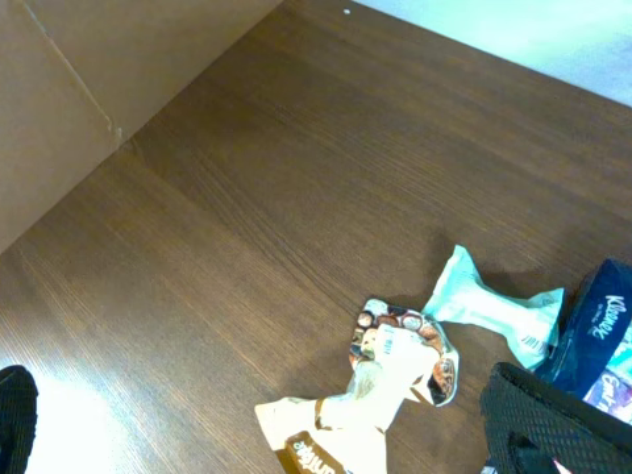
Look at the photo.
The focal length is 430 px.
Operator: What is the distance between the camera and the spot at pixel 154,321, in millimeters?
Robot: Roughly 482 mm
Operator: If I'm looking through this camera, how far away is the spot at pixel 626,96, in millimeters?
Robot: Roughly 548 mm
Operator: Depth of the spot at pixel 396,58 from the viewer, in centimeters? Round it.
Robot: Roughly 63 cm
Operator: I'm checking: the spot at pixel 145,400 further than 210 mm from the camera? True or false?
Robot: True
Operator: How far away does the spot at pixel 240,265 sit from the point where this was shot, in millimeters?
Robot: Roughly 504 mm
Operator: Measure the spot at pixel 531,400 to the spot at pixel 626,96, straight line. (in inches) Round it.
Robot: Roughly 24 in
